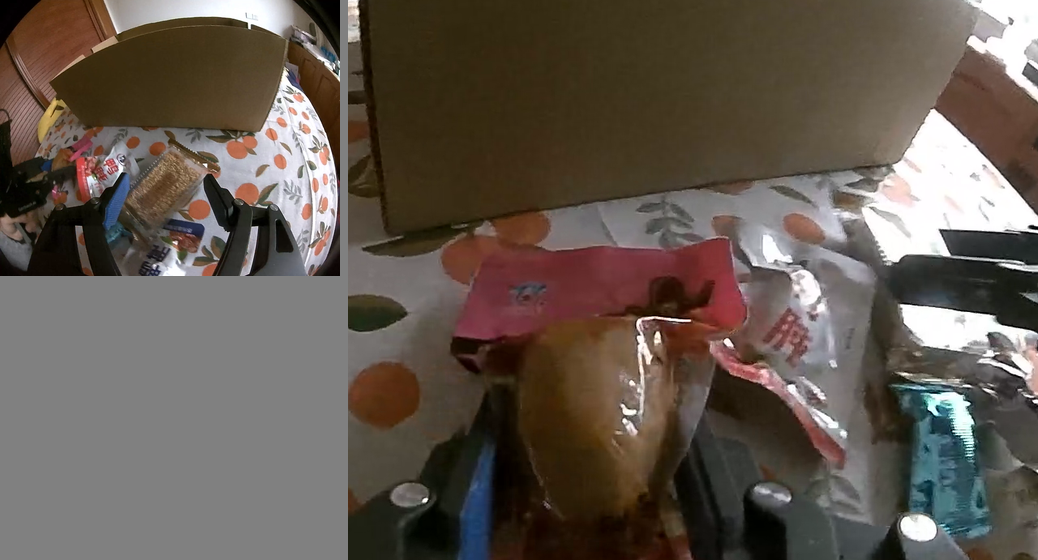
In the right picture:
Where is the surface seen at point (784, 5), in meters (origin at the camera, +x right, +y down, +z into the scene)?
(0.036, -0.095, 0.155)

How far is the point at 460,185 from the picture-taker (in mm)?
148

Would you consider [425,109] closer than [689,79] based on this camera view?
Yes

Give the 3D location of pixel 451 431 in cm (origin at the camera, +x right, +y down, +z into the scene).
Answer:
(-6.3, 4.1, 11.6)

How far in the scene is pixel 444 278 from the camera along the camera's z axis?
0.146 m

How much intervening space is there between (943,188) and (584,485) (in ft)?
1.076

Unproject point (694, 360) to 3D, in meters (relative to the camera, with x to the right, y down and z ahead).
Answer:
(0.001, 0.018, 0.112)

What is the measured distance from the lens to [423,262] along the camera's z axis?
147mm

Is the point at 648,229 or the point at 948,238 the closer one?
the point at 648,229

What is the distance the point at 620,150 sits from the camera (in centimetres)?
17.5

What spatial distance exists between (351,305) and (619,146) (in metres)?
0.107

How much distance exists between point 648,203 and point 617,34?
8.1cm

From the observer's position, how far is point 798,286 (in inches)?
6.60

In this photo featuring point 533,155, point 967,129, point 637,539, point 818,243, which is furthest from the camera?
point 967,129

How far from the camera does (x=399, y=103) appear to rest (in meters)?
0.112

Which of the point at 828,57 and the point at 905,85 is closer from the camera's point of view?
the point at 828,57

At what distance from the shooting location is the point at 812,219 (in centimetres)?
23.5

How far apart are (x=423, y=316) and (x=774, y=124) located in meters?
0.161

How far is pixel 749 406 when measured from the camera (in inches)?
6.05

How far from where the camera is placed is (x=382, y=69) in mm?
101

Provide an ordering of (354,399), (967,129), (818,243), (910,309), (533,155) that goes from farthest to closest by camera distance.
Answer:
(967,129)
(818,243)
(910,309)
(533,155)
(354,399)

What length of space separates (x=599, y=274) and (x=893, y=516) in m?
0.124

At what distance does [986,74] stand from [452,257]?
1484 millimetres
